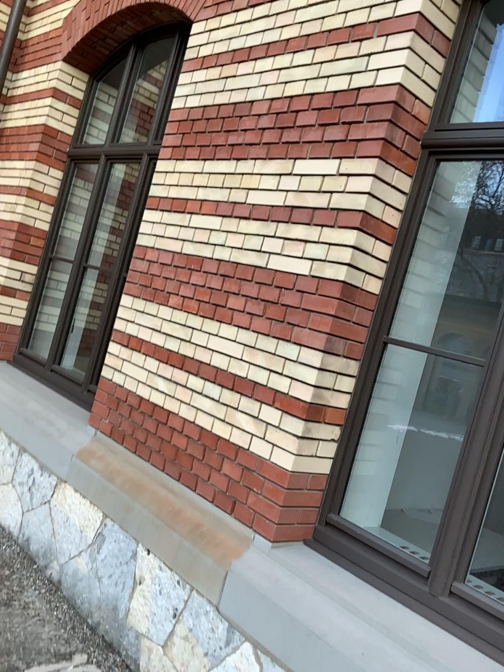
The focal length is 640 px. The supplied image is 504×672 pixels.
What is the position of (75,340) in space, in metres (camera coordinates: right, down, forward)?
(-1.25, 0.03, 4.49)

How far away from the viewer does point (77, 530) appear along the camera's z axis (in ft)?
11.0

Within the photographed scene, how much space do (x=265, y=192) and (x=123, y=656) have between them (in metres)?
2.19

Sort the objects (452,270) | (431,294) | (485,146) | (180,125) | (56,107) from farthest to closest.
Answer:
(56,107)
(452,270)
(180,125)
(431,294)
(485,146)

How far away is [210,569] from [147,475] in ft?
2.20

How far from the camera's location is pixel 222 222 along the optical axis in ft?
10.0

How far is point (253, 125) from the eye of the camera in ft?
9.95

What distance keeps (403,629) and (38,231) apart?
12.9 feet

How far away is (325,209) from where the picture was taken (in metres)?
2.68

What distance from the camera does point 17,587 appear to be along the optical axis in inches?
129

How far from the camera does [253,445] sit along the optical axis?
8.85 feet

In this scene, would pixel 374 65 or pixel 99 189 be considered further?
pixel 99 189

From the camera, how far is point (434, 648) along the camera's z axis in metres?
2.02

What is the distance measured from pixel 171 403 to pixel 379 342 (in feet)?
3.54

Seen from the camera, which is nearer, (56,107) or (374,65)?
(374,65)

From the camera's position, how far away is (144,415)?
327cm

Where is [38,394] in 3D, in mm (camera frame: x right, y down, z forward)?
(-1411, 386, 4221)

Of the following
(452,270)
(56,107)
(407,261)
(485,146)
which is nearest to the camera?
(485,146)

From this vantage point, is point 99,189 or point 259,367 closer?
point 259,367

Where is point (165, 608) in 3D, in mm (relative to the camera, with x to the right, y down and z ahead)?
(-370, 1166, 2754)

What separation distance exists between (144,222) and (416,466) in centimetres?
257

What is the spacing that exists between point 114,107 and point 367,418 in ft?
10.1

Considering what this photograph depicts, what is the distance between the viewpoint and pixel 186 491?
2914 mm
